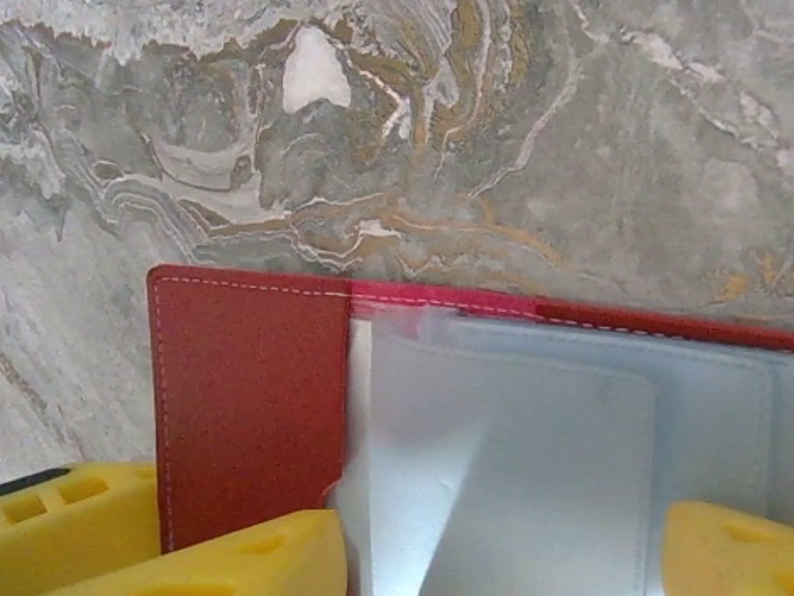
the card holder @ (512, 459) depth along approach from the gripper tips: 22mm
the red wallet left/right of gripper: left
